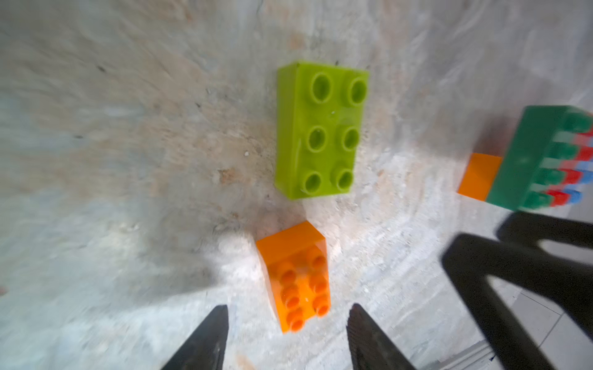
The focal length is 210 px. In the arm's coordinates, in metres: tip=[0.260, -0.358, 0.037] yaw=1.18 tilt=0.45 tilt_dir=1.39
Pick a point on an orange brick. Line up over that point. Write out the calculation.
Orange brick: pixel (293, 252)
Spot straight below the gripper: (286, 306)
Offset right in the picture ≈ 0.006 m
Offset up in the picture ≈ 0.024 m
Picture right, in the arm's axes = (cos(yaw), sin(yaw)) = (cos(1.18), sin(1.18)) = (0.381, 0.925)
Picture up, in the arm's axes = (-sin(yaw), cos(yaw)) = (-0.925, 0.381)
Move = offset right × picture right + offset up × picture up = 0.006 × (0.381, 0.925) + 0.024 × (-0.925, 0.381) = (-0.020, 0.015) m
New position = tip + move = (0.260, -0.358) + (-0.020, 0.015) = (0.240, -0.343) m
Distance to move = √((-0.020)² + 0.015²) = 0.025 m
Lined up before the move (within 0.02 m)? 0.025 ≥ 0.02, so no
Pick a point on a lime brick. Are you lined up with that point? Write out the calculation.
Lime brick: pixel (322, 93)
Spot straight below the gripper: (286, 306)
Offset right in the picture ≈ 0.019 m
Offset up in the picture ≈ 0.086 m
Picture right, in the arm's axes = (cos(yaw), sin(yaw)) = (cos(1.18), sin(1.18)) = (0.381, 0.925)
Picture up, in the arm's axes = (-sin(yaw), cos(yaw)) = (-0.925, 0.381)
Move = offset right × picture right + offset up × picture up = 0.019 × (0.381, 0.925) + 0.086 × (-0.925, 0.381) = (-0.072, 0.050) m
New position = tip + move = (0.260, -0.358) + (-0.072, 0.050) = (0.188, -0.308) m
Distance to move = √((-0.072)² + 0.050²) = 0.088 m
Lined up (within 0.02 m)? 0.088 ≥ 0.02, so no
